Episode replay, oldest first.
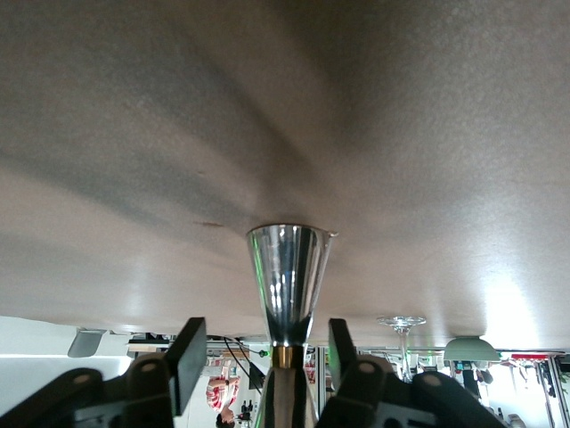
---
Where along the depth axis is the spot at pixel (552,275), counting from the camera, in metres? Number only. 0.233
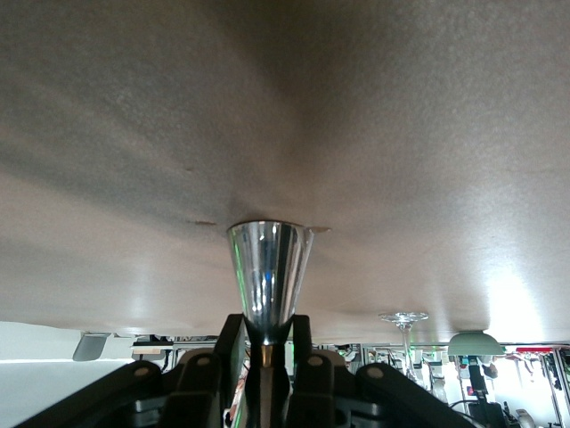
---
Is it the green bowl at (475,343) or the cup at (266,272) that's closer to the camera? cup
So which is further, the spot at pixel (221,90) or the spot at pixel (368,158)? spot at pixel (368,158)
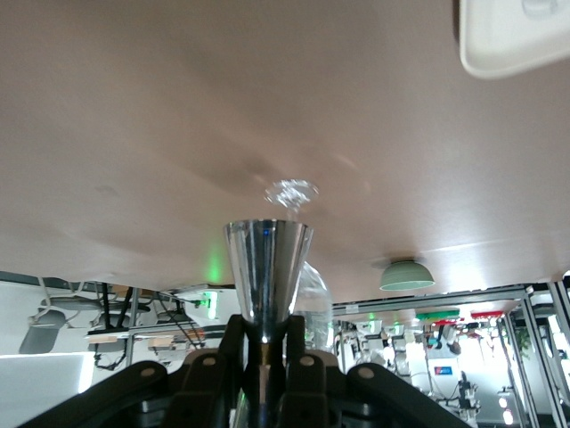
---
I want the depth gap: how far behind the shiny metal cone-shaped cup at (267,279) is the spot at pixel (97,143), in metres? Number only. 0.183
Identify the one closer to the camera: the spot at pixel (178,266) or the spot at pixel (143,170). spot at pixel (143,170)
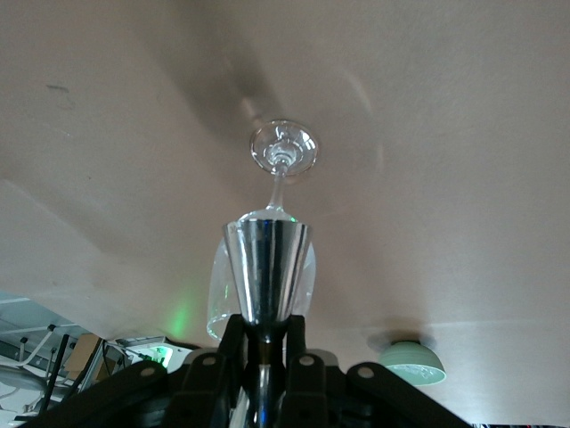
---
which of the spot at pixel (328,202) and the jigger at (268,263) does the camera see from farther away spot at pixel (328,202)
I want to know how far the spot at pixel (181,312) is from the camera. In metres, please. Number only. 0.695
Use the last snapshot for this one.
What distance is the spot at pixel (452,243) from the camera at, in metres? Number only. 0.440
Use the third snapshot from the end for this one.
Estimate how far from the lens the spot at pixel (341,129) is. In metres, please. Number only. 0.089
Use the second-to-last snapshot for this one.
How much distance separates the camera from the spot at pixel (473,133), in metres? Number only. 0.339
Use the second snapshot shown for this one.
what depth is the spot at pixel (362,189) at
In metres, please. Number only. 0.121
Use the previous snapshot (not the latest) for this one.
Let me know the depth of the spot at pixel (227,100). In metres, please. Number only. 0.277
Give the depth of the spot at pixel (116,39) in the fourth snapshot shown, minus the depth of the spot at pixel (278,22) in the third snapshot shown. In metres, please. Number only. 0.069
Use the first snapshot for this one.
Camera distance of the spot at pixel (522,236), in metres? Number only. 0.160
